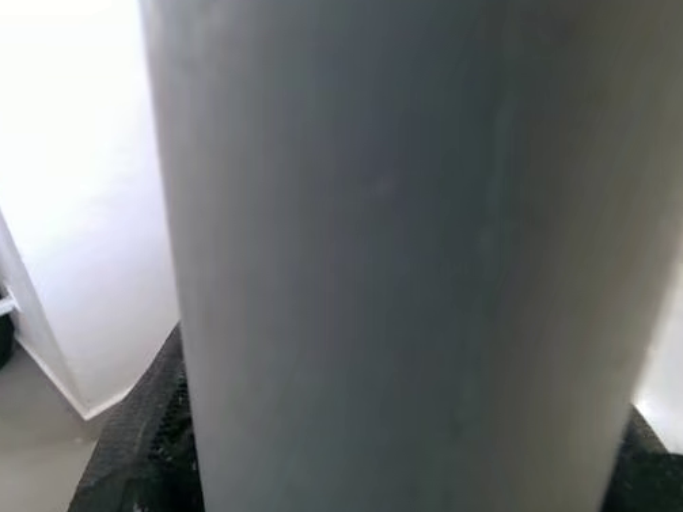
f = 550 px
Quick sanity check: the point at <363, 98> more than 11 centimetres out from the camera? no
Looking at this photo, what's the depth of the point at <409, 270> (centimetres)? Its depth is about 5.3 centimetres.
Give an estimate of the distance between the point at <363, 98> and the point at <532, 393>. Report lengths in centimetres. It comes to 3.5 centimetres.
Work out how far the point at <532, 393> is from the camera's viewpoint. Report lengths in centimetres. I'd say 5.9 centimetres.
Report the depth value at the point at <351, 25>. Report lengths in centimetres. I'd estimate 4.4 centimetres.
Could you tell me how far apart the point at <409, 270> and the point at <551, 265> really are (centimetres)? Close to 1.3 centimetres.
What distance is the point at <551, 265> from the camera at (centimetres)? Approximately 5.3 centimetres.
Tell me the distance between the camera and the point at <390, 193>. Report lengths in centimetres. 5.0 centimetres, roughly.
